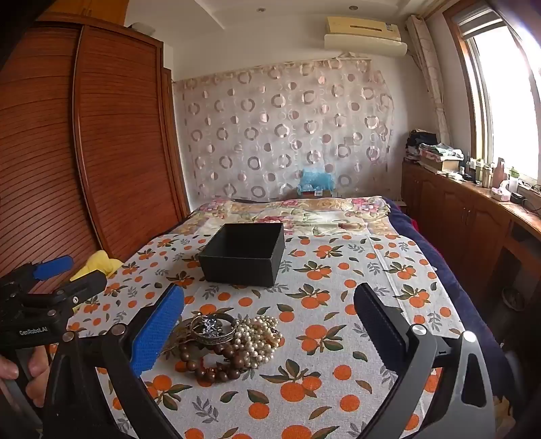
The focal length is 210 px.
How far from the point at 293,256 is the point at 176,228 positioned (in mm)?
1029

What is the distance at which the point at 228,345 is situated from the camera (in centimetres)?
21.9

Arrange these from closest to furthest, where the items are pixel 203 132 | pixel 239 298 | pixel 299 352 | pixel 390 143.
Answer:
pixel 299 352
pixel 239 298
pixel 390 143
pixel 203 132

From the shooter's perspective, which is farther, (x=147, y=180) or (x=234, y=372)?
(x=147, y=180)

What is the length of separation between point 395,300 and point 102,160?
3.962 ft

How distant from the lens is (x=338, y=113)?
5.882ft

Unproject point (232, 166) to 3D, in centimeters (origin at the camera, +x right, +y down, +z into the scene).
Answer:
(-40.5, -68.2, 221.6)

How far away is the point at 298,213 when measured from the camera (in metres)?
1.39

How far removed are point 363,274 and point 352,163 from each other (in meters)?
1.94

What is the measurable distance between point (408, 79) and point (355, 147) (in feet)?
3.65

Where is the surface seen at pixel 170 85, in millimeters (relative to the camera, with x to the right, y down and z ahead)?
(-1151, -1649, 1797)

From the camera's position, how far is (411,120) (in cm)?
163.3

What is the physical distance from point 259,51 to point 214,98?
28.89 inches

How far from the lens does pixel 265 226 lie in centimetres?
42.6

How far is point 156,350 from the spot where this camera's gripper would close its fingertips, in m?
0.08

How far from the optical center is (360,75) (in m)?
1.54

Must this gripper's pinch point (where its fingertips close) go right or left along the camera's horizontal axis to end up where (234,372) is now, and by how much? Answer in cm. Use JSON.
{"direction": "left", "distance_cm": 4.0}

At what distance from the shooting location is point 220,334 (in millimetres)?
232

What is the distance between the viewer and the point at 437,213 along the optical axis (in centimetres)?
128.4

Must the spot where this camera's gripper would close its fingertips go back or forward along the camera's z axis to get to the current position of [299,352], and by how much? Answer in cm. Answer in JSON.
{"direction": "forward", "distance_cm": 8.8}

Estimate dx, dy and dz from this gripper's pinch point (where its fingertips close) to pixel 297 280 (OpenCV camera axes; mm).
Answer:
(46, 52, 214)

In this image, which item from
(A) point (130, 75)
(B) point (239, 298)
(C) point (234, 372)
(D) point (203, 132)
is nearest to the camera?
(C) point (234, 372)

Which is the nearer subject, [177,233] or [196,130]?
[177,233]

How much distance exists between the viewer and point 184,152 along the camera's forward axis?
7.263 ft

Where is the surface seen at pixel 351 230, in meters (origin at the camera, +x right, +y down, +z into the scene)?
(0.449, 0.013, 1.087)

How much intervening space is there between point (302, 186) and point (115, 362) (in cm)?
217.5

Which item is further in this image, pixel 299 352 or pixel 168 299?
pixel 299 352
